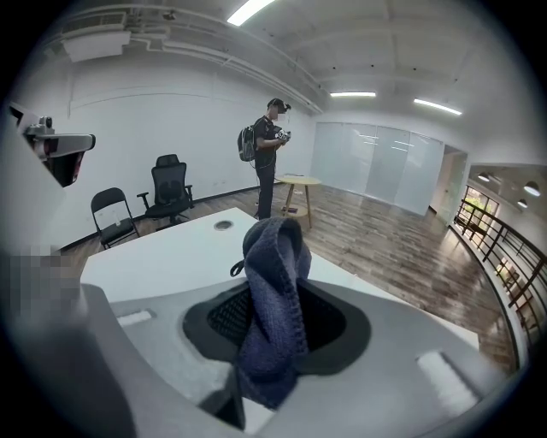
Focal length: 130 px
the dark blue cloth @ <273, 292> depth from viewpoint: 0.08 m
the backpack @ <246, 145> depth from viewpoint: 1.24 m
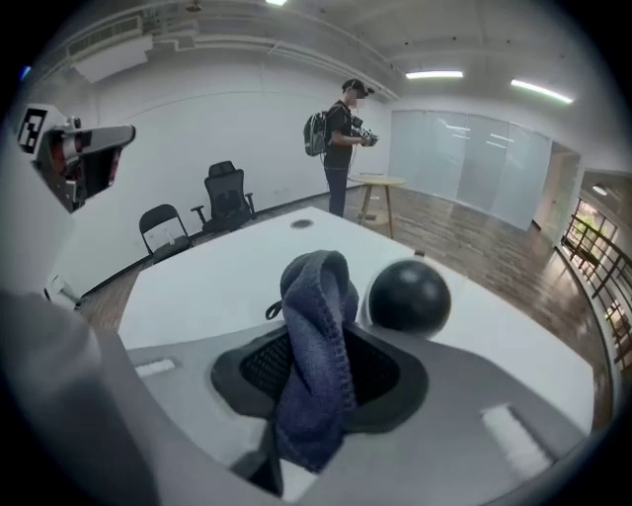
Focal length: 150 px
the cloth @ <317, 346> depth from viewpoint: 0.07 m
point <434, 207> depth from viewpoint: 2.47 m
